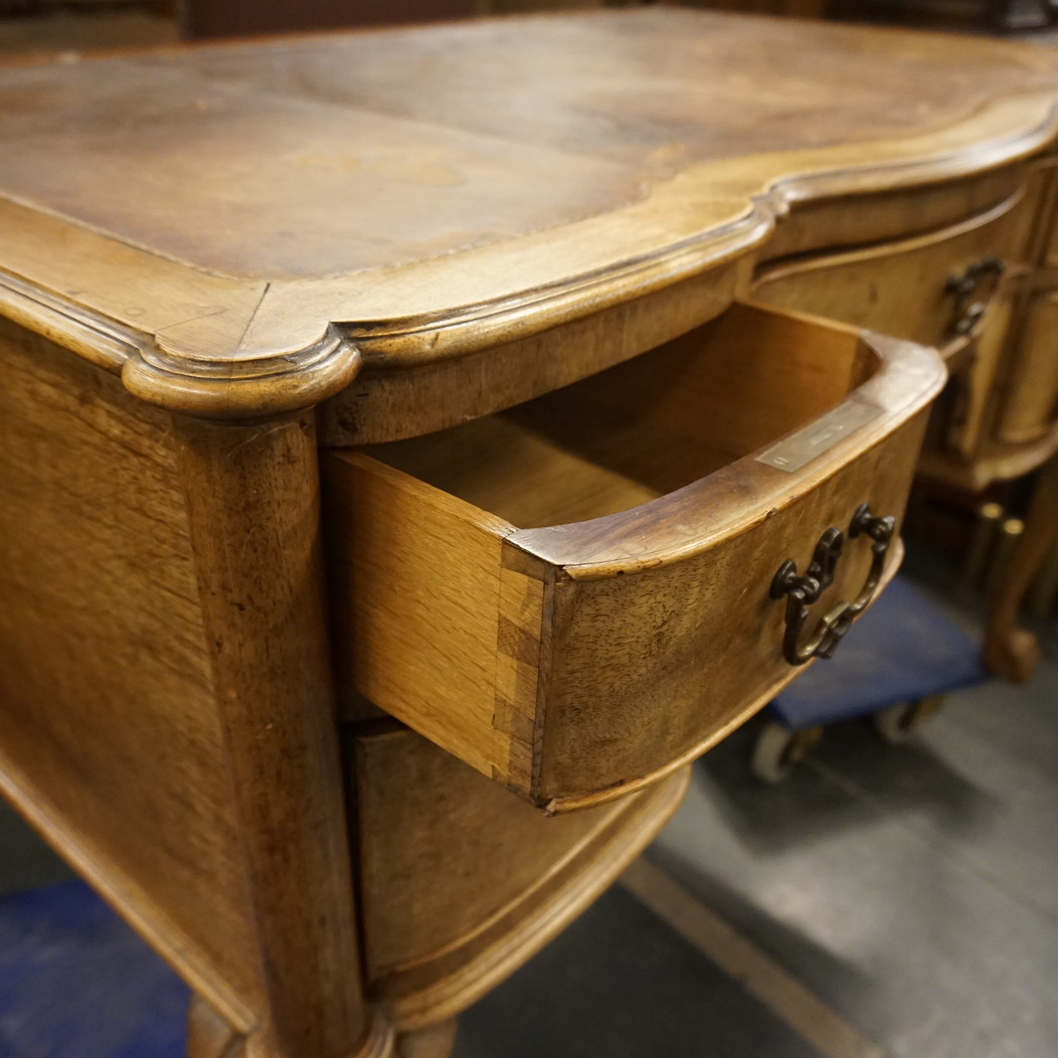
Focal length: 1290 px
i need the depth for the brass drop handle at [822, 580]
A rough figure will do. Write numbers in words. six hundred thirty-five millimetres
